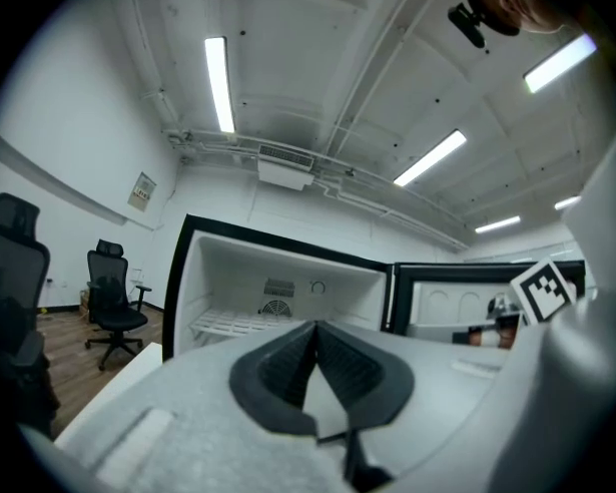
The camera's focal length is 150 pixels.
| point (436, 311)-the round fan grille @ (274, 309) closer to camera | Point (436, 311). |
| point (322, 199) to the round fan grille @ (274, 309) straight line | 292.0 centimeters. |
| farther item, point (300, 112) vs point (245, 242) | Point (300, 112). |
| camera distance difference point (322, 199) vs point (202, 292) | 281.9 centimeters. |
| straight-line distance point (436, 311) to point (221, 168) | 368.1 centimeters. |
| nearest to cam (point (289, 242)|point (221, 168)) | Point (289, 242). |
